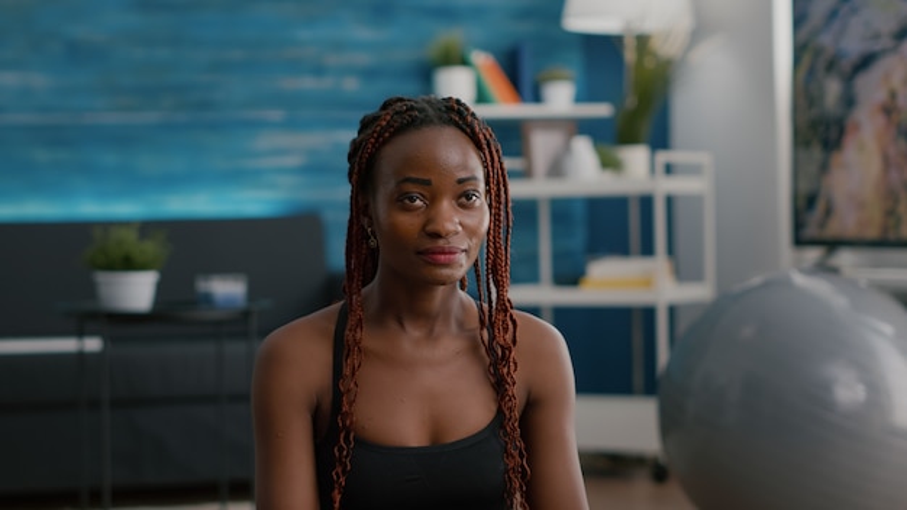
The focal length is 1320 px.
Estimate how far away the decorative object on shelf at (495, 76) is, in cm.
471.1
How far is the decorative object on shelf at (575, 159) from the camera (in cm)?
432.0
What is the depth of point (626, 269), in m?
4.281
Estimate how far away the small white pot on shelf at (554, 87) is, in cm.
468.8
